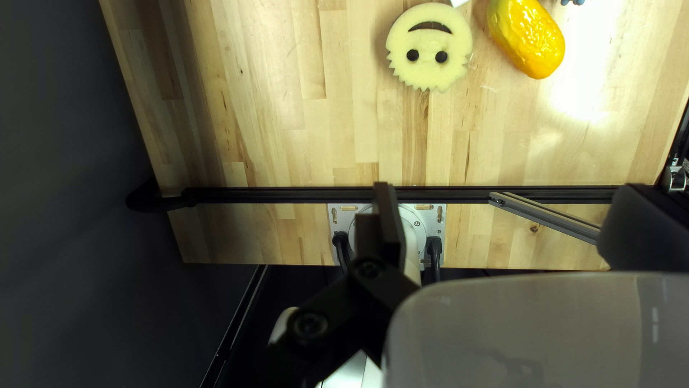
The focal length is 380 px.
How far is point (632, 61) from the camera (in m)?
0.472
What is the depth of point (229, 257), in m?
0.696
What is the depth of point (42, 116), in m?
0.469
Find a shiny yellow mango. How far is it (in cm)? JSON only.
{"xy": [525, 30], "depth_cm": 42.8}
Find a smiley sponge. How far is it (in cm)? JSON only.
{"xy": [429, 35], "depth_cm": 45.2}
